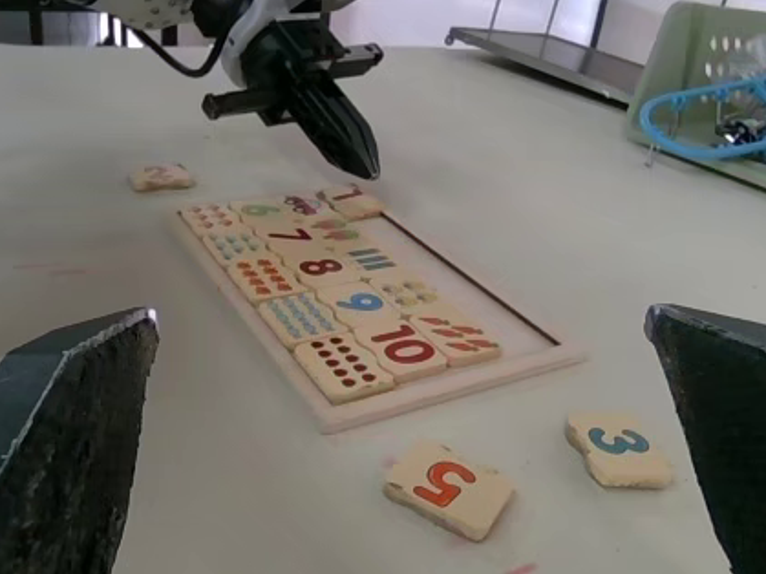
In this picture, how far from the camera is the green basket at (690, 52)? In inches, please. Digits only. 23.3
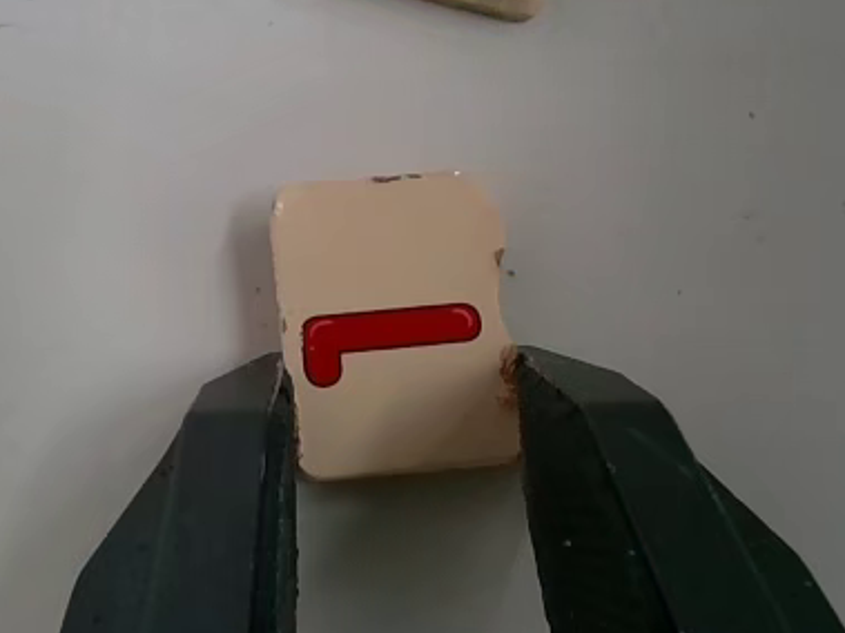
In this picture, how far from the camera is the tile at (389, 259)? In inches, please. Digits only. 4.0
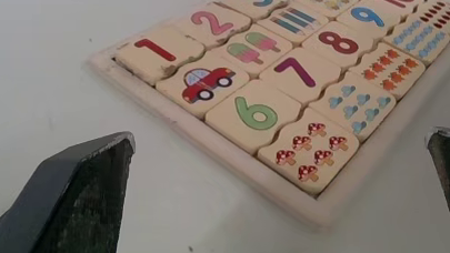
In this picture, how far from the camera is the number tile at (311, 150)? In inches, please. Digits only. 6.7
